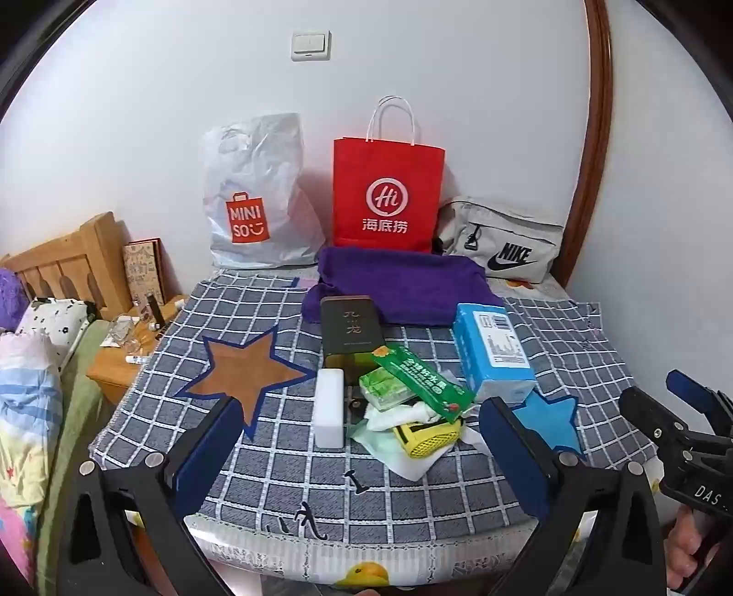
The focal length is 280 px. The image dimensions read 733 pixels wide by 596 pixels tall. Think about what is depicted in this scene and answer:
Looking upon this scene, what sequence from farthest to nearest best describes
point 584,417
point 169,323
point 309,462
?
point 169,323 > point 584,417 > point 309,462

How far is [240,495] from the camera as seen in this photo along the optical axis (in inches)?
9.11

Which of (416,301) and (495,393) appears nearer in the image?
(495,393)

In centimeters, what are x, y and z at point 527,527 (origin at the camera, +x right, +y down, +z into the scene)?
(18.7, 23.7, 21.1)

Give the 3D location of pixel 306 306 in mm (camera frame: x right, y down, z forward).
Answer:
(-89, -20, 449)

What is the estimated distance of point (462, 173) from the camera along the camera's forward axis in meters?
0.622

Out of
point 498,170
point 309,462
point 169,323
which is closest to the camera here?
point 309,462

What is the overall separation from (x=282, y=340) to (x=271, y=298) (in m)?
0.127

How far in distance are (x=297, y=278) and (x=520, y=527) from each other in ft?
1.857

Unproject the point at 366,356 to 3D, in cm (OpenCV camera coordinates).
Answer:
(0.5, 4.6, 34.1)

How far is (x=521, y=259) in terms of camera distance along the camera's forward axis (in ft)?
1.969

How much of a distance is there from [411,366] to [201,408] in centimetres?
27.5

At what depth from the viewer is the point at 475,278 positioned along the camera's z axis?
566mm

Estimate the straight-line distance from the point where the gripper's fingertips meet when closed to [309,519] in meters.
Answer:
0.193

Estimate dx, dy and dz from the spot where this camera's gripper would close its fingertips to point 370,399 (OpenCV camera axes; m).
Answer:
(0.010, 0.058, 0.186)

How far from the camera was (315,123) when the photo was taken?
541 mm

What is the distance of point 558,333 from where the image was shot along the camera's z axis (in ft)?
1.599

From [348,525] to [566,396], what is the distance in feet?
1.192

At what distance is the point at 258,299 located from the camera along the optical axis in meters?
0.505

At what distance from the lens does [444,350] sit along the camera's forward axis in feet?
1.422

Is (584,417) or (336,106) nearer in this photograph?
(584,417)

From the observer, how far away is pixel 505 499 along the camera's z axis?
0.799ft

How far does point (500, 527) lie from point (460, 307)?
12.83 inches

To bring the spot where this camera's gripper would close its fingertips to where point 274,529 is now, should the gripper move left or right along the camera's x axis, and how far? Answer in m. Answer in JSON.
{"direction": "left", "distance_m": 0.085}

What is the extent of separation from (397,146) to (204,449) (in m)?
0.576

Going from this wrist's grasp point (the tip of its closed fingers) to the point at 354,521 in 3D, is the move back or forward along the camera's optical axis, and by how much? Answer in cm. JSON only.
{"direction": "forward", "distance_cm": 9.7}
